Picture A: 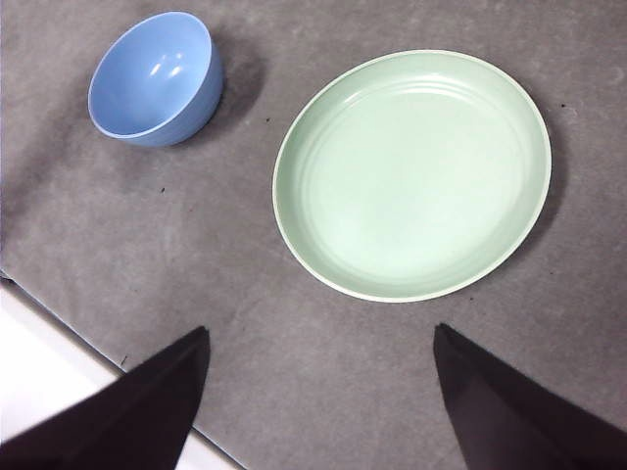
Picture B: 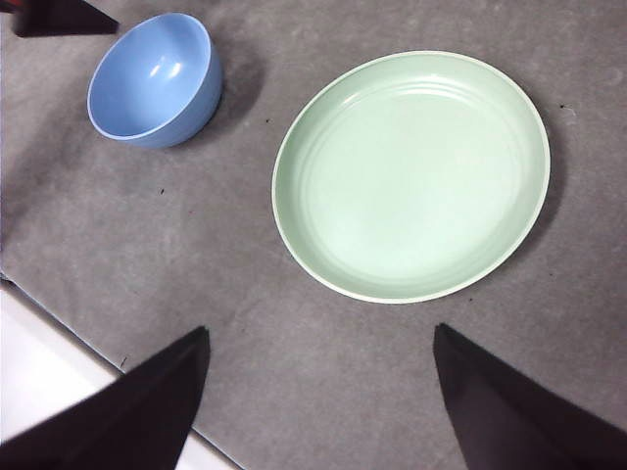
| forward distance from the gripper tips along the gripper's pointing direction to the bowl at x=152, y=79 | 38.4 cm |
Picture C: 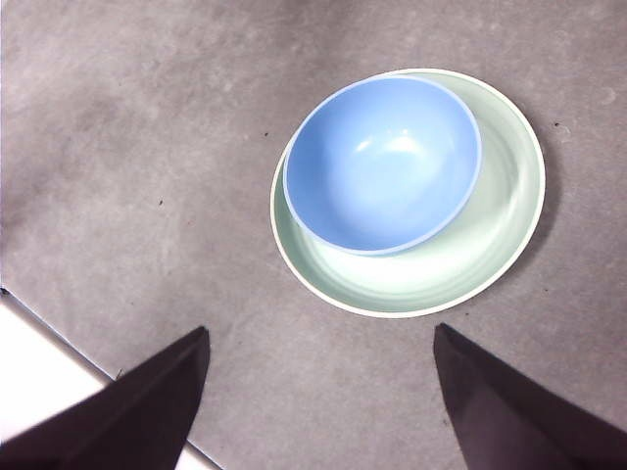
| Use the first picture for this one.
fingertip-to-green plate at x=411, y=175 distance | 24.4 cm |
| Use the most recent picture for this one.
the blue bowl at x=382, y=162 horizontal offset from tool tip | 5.1 cm right |
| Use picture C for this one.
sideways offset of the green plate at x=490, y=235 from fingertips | 11.9 cm right |
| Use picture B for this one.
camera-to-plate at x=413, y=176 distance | 34.4 cm |
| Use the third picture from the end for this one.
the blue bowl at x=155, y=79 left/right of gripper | left |
